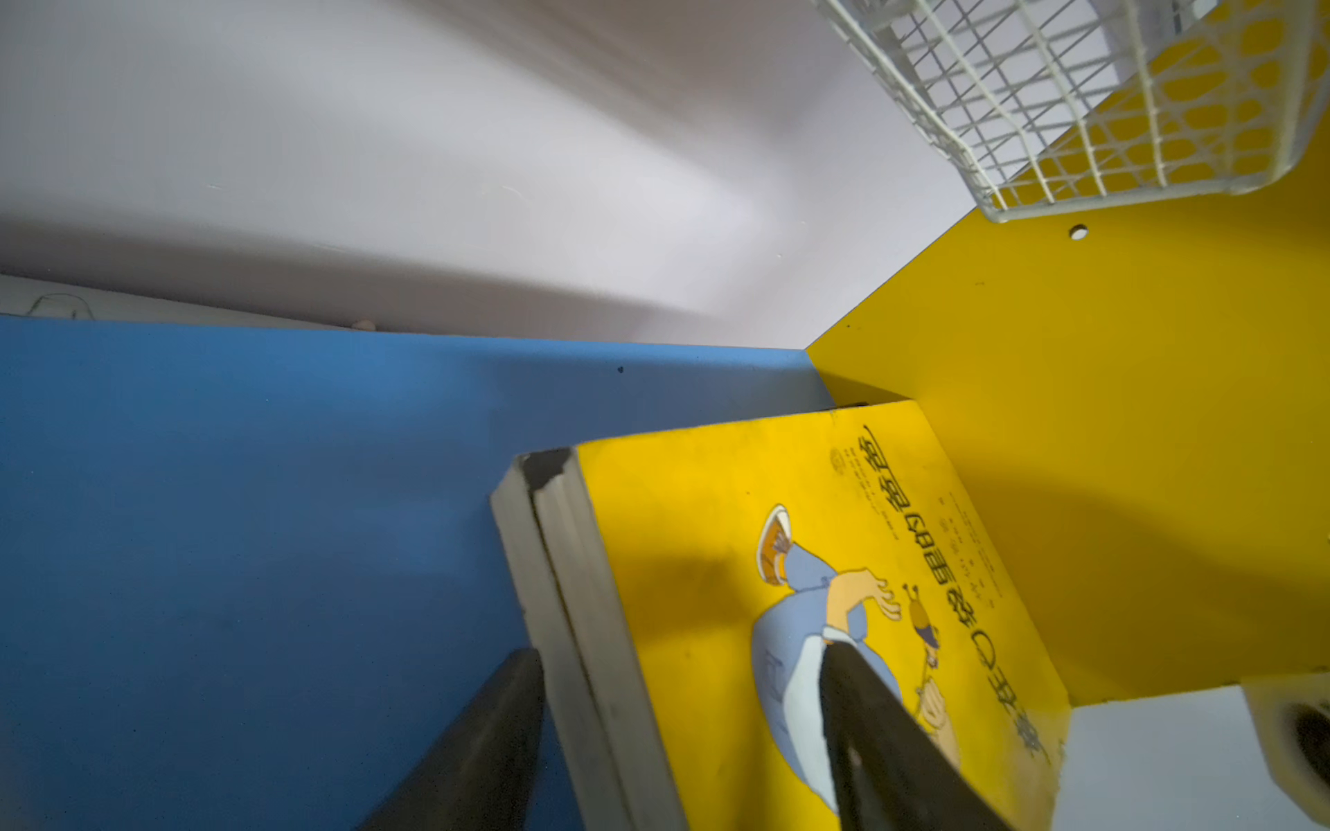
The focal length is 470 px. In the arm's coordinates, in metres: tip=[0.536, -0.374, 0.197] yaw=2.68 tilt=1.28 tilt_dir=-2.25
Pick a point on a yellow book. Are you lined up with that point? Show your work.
Yellow book: pixel (717, 549)
Spot straight below the gripper: (669, 680)
Gap right in the picture ≈ 0.008 m
Gap up in the picture ≈ 0.025 m
Picture right, in the arm's axes = (cos(yaw), sin(yaw)) = (cos(2.68), sin(2.68)) = (-0.895, 0.445)
Picture up, in the arm's axes = (-sin(yaw), cos(yaw)) = (-0.445, -0.895)
Move = gap right × picture right + gap up × picture up = 0.008 × (-0.895, 0.445) + 0.025 × (-0.445, -0.895) = (-0.018, -0.019) m
Goal = tip + move = (0.536, -0.374) + (-0.018, -0.019) = (0.518, -0.393) m
Length of the move = √((-0.018)² + (-0.019)²) = 0.026 m
Lined up (within 0.02 m)? 0.026 ≥ 0.02, so no
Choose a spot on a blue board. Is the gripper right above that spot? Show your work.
Blue board: pixel (260, 615)
Spot straight below the gripper: (669, 680)
Gap right in the picture ≈ -0.070 m
Gap up in the picture ≈ 0.006 m
Picture right, in the arm's axes = (cos(yaw), sin(yaw)) = (cos(2.68), sin(2.68)) = (-0.895, 0.445)
Picture up, in the arm's axes = (-sin(yaw), cos(yaw)) = (-0.445, -0.895)
Move = gap right × picture right + gap up × picture up = -0.070 × (-0.895, 0.445) + 0.006 × (-0.445, -0.895) = (0.060, -0.037) m
Goal = tip + move = (0.536, -0.374) + (0.060, -0.037) = (0.596, -0.411) m
Length of the move = √(0.060² + (-0.037)²) = 0.070 m
Lined up (within 0.02 m)? 0.070 ≥ 0.02, so no
